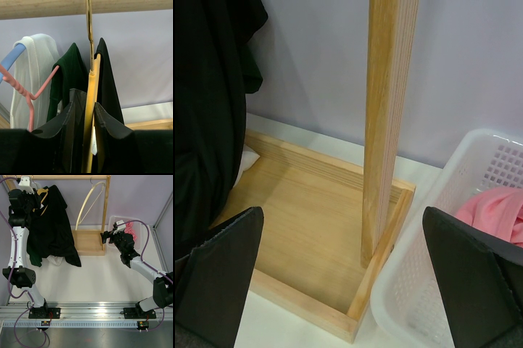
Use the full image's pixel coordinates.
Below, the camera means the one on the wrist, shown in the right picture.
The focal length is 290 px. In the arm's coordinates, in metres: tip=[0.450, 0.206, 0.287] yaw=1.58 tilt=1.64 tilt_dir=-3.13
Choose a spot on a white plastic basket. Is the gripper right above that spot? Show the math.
White plastic basket: pixel (407, 277)
Going straight down, the gripper lands at: (349, 335)
Offset right in the picture ≈ 0.072 m
Offset up in the picture ≈ 0.059 m
Picture right, in the arm's axes = (cos(yaw), sin(yaw)) = (cos(1.58), sin(1.58)) = (-0.009, 1.000)
Picture up, in the arm's axes = (-sin(yaw), cos(yaw)) = (-1.000, -0.009)
Move = offset right × picture right + offset up × picture up = 0.072 × (-0.009, 1.000) + 0.059 × (-1.000, -0.009) = (-0.060, 0.071) m
Target = tip + move = (0.450, 0.206) + (-0.060, 0.071) = (0.390, 0.277) m
Distance to move = √((-0.060)² + 0.071²) = 0.093 m
Lined up (within 0.02 m)? 0.093 ≥ 0.02, so no
